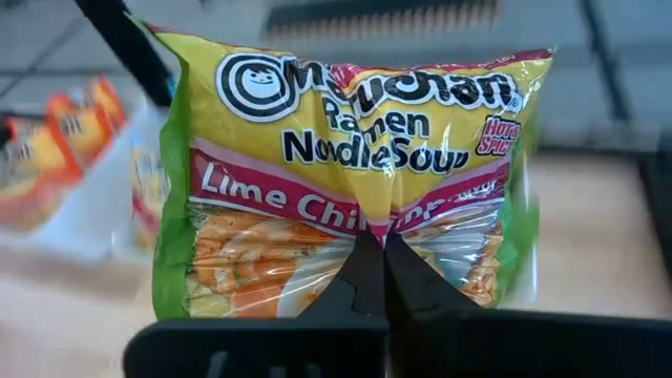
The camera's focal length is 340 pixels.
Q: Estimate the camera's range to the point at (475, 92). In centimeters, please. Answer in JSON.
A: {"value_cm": 11.5}
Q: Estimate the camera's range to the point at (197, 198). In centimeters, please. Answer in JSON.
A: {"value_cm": 11.6}
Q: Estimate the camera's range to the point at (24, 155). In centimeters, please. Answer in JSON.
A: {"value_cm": 34.0}
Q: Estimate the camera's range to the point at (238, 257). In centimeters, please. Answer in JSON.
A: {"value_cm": 11.4}
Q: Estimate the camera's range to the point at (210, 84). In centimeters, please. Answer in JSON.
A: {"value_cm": 10.6}
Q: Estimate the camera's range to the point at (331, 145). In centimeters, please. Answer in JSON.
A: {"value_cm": 10.7}
